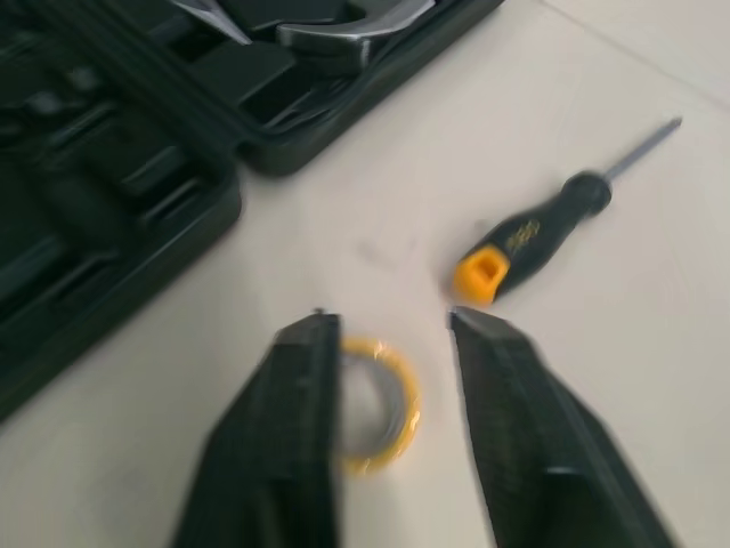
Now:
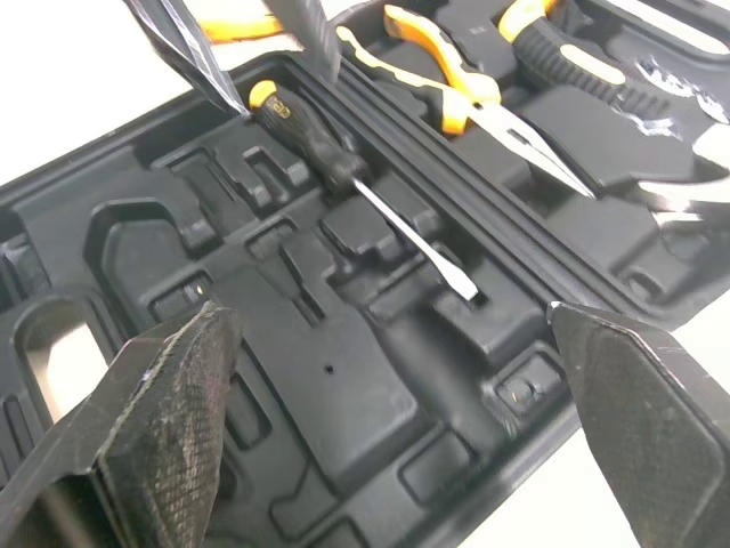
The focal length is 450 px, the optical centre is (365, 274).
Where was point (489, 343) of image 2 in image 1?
[129, 177]
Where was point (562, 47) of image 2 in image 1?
out of view
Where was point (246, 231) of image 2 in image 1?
out of view
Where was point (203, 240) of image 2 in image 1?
out of view
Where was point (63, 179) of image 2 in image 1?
out of view
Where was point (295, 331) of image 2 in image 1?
out of view
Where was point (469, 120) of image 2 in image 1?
out of view
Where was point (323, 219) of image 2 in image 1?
out of view
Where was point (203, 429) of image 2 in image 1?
on the gripper
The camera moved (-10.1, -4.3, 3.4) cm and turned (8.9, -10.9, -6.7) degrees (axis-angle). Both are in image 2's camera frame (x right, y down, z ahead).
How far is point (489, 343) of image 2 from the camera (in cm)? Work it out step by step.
Same point in image 1: (129, 177)
Lens distortion: small
With the camera's turn undone = (129, 177) rotated by (-8.9, 10.9, 6.7) degrees = (241, 233)
Shift in x = 241 - 489 = -248 px
Pixels from centre = 241 - 365 = -124 px
Depth = (focal length * move right - pixels from centre * move ahead) / shift = (450 * (-10.1) - (-124) * 3.4) / (-248) = (-4545 - (-421.6)) / (-248) = -4123.4 / (-248) = 16.6 cm
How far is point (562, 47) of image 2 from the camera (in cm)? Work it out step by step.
Same point in image 1: out of view, so can't triangulate
Depth ~ 22.9 cm
